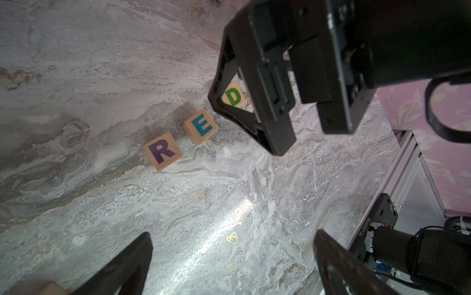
The sideways correction needed to align the end effector with the letter block seen at (161, 149) is 7.5 centimetres left.
For the fingertips to be even with the letter block seen at (161, 149), the arm must advance 8.8 centimetres.
